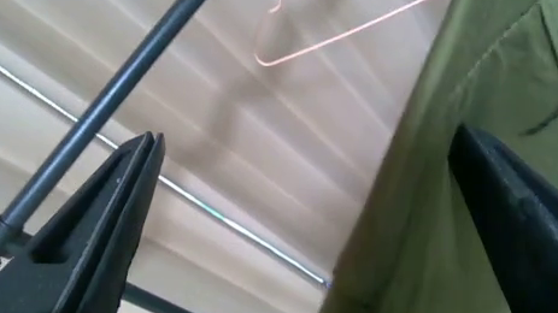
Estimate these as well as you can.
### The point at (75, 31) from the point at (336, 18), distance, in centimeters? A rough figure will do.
About 48 cm

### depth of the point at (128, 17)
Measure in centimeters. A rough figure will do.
About 60 cm

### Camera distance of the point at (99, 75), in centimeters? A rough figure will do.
About 62 cm

